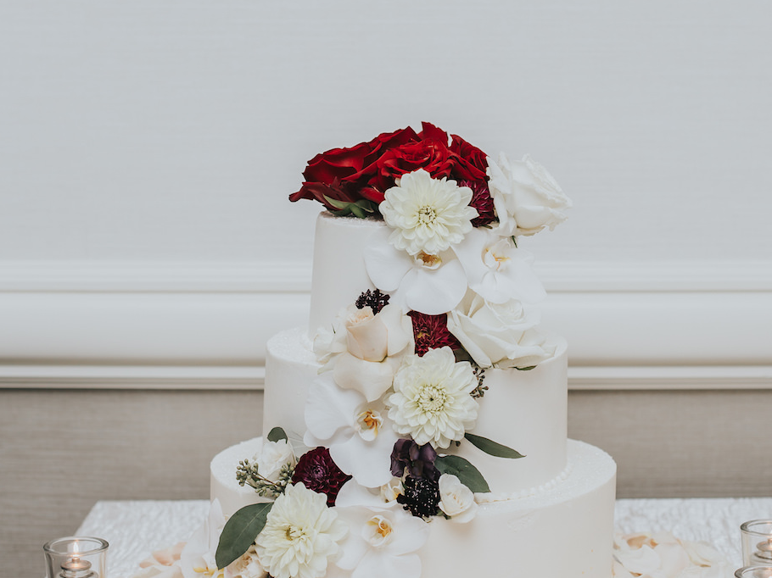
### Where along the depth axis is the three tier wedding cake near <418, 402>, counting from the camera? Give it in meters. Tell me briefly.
The estimated depth of the three tier wedding cake near <418, 402> from the camera is 1.131m.

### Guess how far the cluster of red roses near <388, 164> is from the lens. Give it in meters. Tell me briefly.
Looking through the camera, the cluster of red roses near <388, 164> is about 1.177m away.

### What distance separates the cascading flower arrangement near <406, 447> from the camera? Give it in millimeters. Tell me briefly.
The estimated depth of the cascading flower arrangement near <406, 447> from the camera is 1143mm.

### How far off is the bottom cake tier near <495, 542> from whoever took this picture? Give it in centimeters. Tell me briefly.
In camera coordinates, the bottom cake tier near <495, 542> has a depth of 115.6cm.

